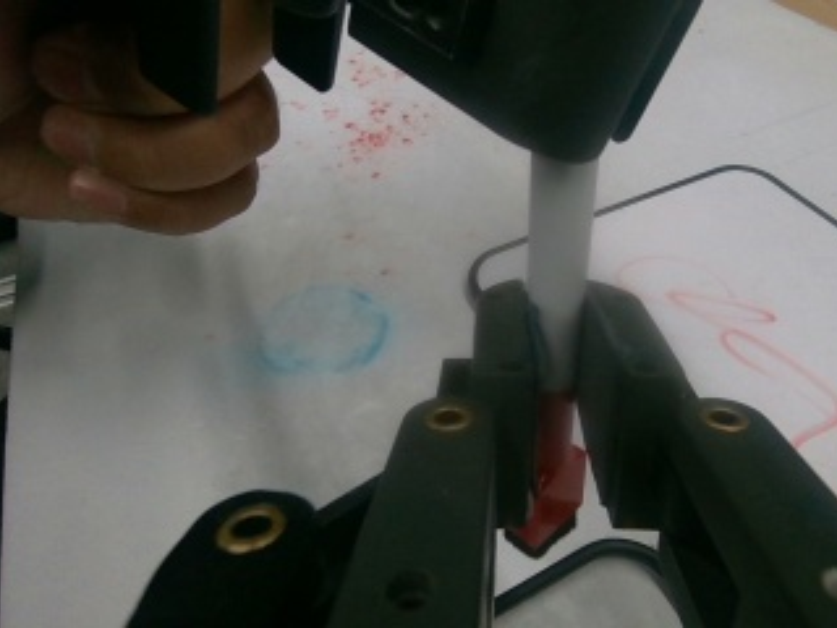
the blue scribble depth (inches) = 8
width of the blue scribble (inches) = 2
